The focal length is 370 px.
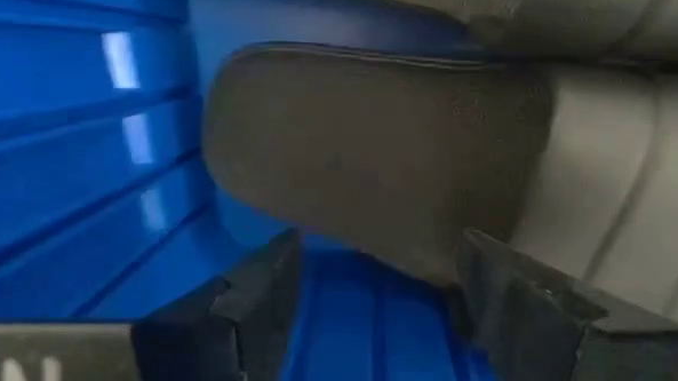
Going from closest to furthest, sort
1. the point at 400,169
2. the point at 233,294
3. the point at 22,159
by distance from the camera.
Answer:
the point at 233,294 < the point at 22,159 < the point at 400,169

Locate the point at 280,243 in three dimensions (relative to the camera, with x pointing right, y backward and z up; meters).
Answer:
(-0.015, -0.096, -0.014)

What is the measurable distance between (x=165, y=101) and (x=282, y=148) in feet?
0.198

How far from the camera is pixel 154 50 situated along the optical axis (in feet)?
0.547

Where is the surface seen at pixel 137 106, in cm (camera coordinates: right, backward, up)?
(-8.7, -16.1, 3.6)

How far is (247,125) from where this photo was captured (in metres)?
0.175

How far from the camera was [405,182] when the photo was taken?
6.18 inches

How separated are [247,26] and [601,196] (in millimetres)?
163

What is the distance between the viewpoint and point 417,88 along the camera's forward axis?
148 mm

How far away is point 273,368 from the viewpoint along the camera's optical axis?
0.084 metres

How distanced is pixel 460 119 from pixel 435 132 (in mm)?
11

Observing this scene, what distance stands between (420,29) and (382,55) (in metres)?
0.022

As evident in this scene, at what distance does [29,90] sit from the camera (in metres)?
0.119

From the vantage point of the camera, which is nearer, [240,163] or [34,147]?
[34,147]

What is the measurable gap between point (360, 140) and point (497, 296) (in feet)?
0.319

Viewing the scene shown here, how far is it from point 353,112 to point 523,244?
8.5 centimetres

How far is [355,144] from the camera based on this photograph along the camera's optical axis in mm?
162

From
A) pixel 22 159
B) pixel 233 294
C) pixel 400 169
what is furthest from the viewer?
pixel 400 169

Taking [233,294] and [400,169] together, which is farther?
[400,169]

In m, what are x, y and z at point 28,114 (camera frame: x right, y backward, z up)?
(-0.099, -0.118, 0.024)

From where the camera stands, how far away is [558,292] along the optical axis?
6.8cm

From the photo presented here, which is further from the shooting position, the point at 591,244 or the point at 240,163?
the point at 240,163

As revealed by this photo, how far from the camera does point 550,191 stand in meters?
0.129
